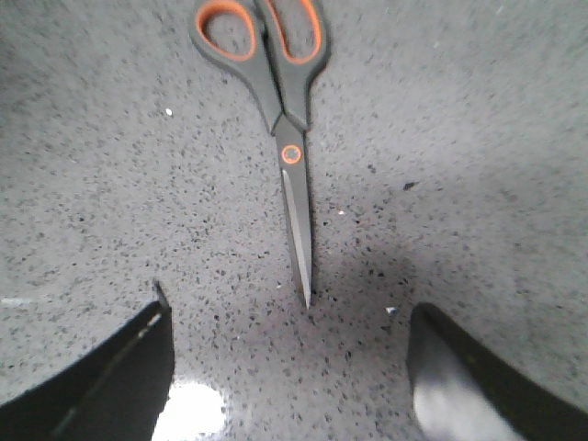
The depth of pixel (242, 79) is 259mm.
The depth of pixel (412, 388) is 113mm.
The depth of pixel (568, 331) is 234mm.
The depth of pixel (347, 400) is 223mm.
